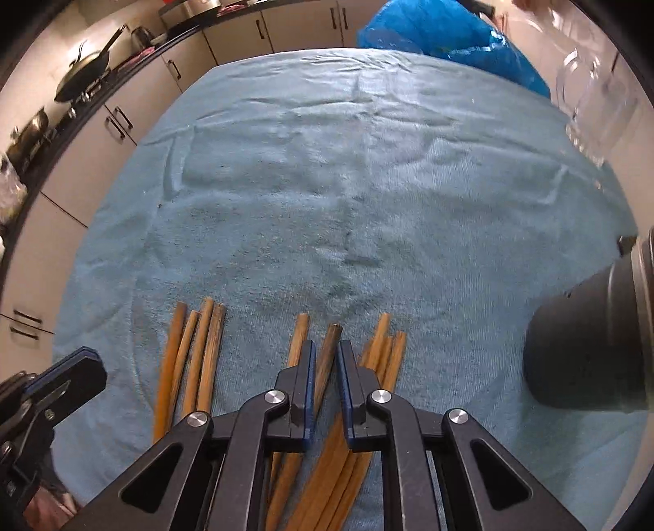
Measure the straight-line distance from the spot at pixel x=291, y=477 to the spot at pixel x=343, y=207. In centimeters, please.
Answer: ~16.3 cm
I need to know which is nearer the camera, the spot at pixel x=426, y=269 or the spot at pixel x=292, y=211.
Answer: the spot at pixel x=426, y=269
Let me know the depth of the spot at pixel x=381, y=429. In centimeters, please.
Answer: ~6.8 cm
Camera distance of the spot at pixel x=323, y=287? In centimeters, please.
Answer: ~13.9 cm
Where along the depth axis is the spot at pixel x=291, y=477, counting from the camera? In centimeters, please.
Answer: ~10.4 cm
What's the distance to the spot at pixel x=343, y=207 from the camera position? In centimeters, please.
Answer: ~15.5 cm
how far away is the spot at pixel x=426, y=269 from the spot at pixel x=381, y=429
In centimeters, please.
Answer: ~9.6 cm
